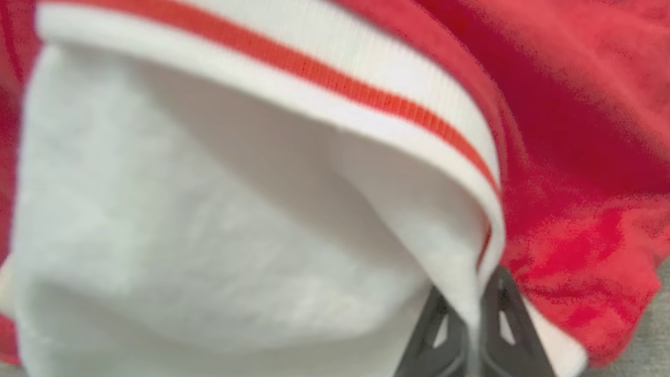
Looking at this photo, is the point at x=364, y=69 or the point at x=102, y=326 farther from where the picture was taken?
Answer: the point at x=102, y=326
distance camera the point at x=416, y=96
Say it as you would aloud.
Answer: eight centimetres
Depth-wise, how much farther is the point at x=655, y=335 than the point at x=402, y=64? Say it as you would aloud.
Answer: two centimetres
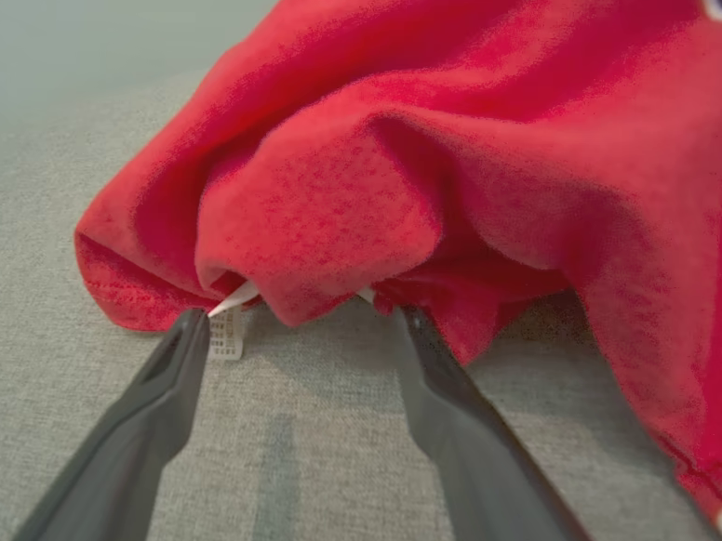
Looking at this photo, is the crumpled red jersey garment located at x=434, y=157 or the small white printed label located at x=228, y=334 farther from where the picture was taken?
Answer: the small white printed label
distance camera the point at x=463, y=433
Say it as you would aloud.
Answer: eight centimetres
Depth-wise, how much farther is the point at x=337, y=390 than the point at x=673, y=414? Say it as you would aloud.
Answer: three centimetres
